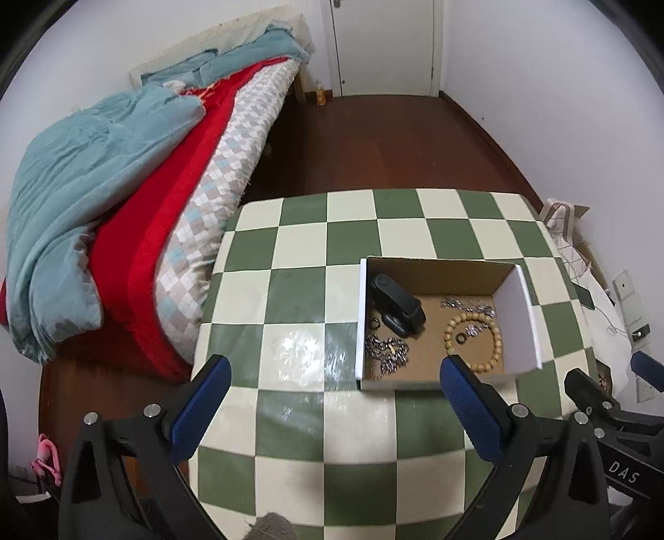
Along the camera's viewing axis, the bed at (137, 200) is four hundred six millimetres out.
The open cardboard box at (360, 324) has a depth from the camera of two hundred sixteen millimetres.
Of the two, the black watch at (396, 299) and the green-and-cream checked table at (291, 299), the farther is the green-and-cream checked table.
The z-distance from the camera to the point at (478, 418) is seventy millimetres.
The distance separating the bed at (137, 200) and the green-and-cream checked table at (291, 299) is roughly four hundred twenty-eight millimetres.
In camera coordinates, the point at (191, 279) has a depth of three hundred forty-nine millimetres.
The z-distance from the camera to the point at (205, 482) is two hundred millimetres.
